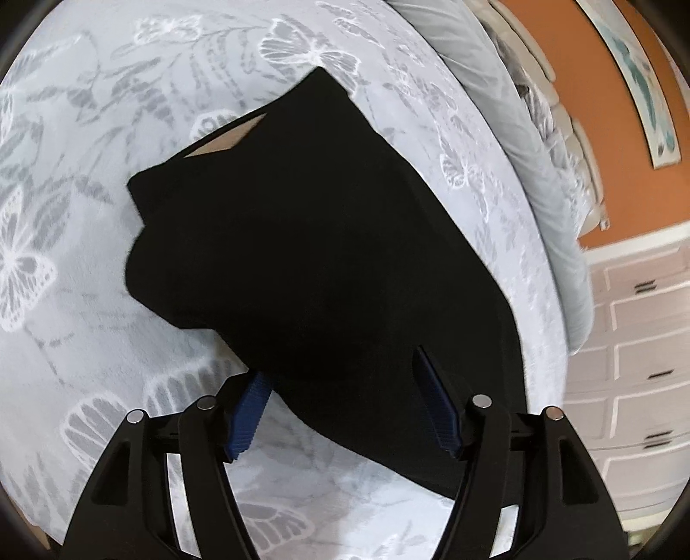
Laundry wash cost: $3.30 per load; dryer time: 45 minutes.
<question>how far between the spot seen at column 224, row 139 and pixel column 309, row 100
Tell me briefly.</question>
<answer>Around 7.3 centimeters, point to point.</answer>
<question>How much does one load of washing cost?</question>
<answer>One load of washing costs $3.30.</answer>
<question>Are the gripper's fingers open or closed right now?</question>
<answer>The gripper is open, with its two fingers spread well apart.</answer>
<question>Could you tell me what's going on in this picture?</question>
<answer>A two-fingered gripper with blue pads reaches toward a piece of black fabric lying on a pale bedspread patterned with butterflies and leaves, with an orange wall and pale drawers in the background.</answer>
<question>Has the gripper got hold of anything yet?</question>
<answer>It doesn't appear to be gripping anything, though its fingers are over or beside the black cloth.</answer>
